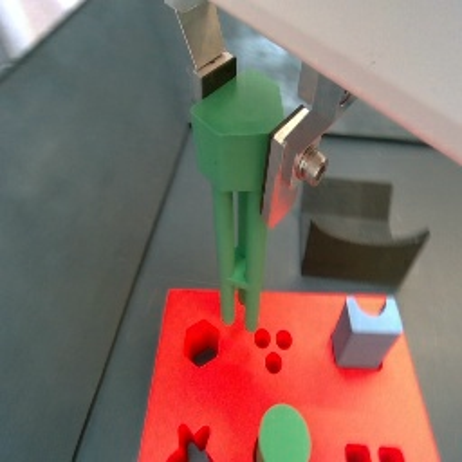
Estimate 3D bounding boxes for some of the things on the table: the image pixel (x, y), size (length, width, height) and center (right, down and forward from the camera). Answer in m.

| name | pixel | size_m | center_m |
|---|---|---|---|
| dark gray curved block | [345, 230] | [0.120, 0.104, 0.068] | [0.152, -0.011, 0.359] |

